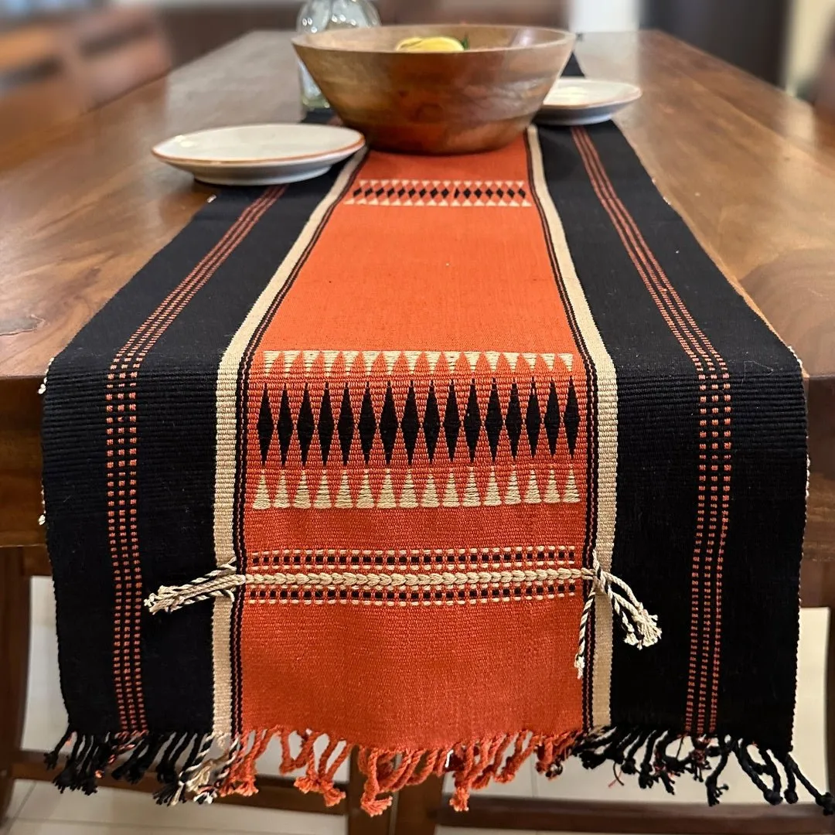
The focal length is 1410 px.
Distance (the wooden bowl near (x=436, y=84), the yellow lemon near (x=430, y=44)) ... 0.07 m
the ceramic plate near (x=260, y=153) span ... 0.18 m
